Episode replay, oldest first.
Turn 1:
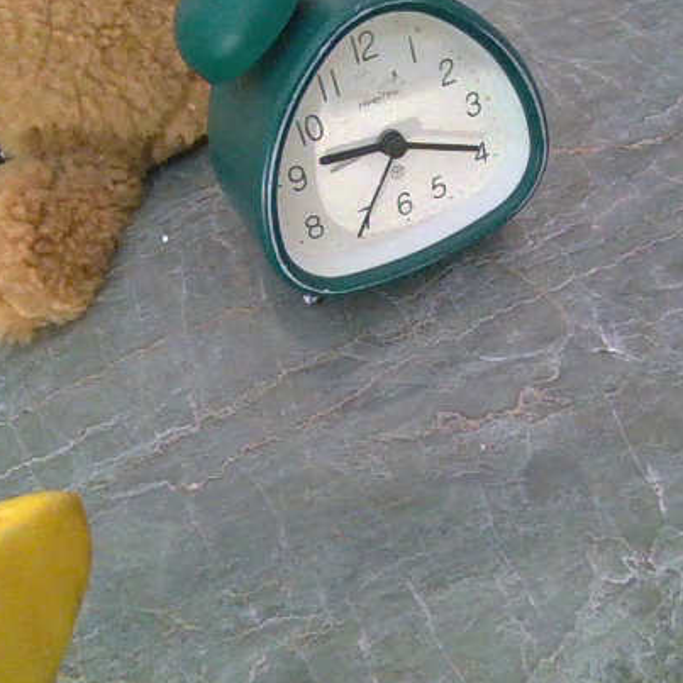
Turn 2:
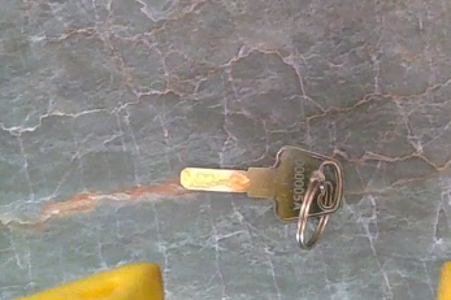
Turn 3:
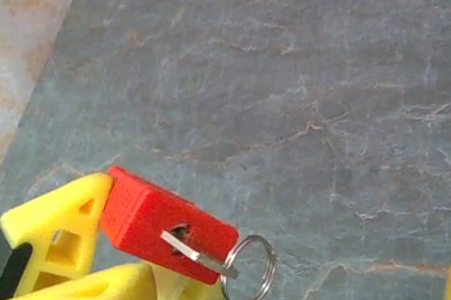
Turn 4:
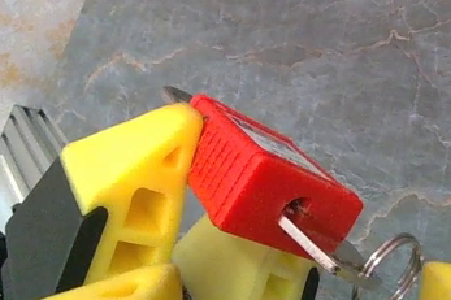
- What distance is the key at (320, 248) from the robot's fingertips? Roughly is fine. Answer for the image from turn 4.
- 2 centimeters
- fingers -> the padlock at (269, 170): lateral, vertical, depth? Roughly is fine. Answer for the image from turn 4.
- left by 1 centimeter, up by 1 centimeter and forward by 3 centimeters
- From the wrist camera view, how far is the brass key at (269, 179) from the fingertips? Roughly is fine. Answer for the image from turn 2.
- 7 centimeters
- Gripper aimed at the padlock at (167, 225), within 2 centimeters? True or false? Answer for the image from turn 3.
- false
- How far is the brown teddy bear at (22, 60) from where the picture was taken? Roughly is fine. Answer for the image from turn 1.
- 20 centimeters
